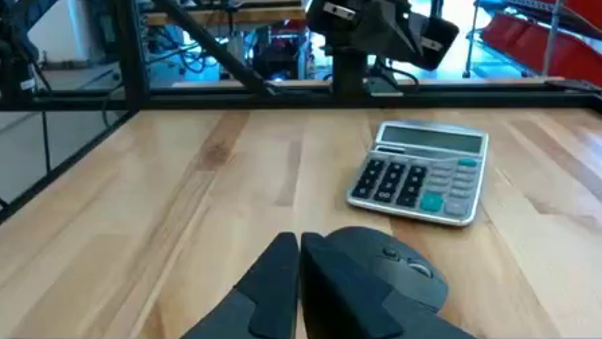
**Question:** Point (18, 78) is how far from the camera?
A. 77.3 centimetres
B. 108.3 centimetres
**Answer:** A

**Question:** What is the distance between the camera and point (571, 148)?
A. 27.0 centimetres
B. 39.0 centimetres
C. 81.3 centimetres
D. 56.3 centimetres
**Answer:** D

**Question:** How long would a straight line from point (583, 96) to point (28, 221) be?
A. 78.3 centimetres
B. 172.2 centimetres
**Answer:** A

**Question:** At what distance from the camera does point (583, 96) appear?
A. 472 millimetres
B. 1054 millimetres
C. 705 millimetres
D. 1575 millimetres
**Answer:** C

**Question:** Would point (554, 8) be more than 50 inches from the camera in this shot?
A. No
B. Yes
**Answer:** B

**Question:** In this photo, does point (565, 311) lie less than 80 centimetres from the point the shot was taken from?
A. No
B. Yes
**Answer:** B

